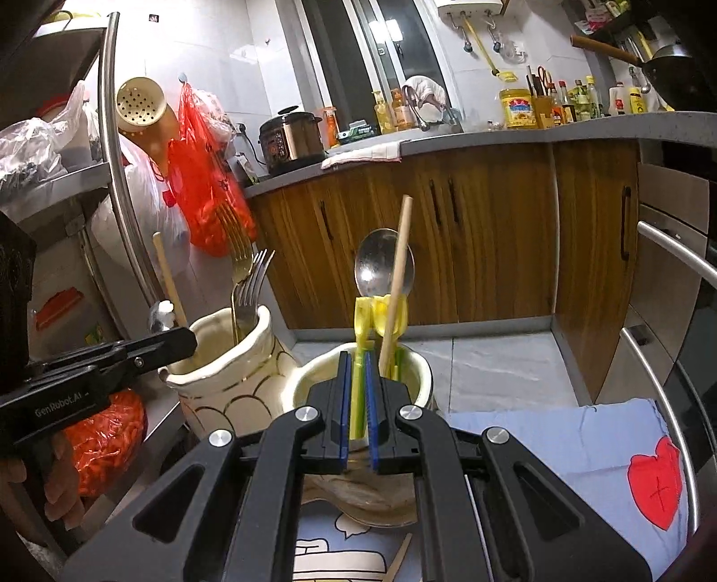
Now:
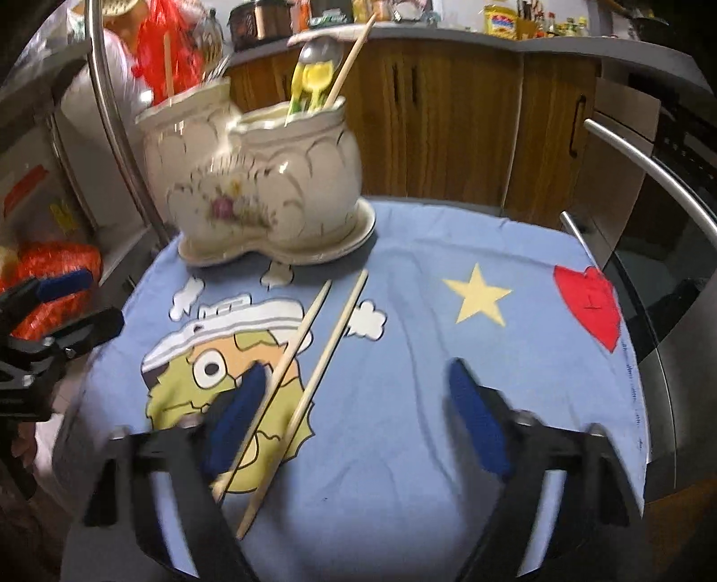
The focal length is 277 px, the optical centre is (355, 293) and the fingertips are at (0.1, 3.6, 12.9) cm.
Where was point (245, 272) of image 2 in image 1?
[317, 516]
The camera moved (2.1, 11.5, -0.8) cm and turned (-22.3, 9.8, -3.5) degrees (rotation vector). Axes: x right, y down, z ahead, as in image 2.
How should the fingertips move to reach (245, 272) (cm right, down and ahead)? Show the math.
Match in image 1: (317, 516)
Lens distortion: too large to triangulate
Estimated depth ~ 22.1 cm
Right of the camera ~ -9.3 cm
Down from the camera ~ -1.8 cm
Offset = (right, down, depth) - fingertips = (-9.3, -1.8, 22.1) - (0.1, 3.6, 12.9) = (-9.4, -5.4, 9.2) cm
Between the fingers? no
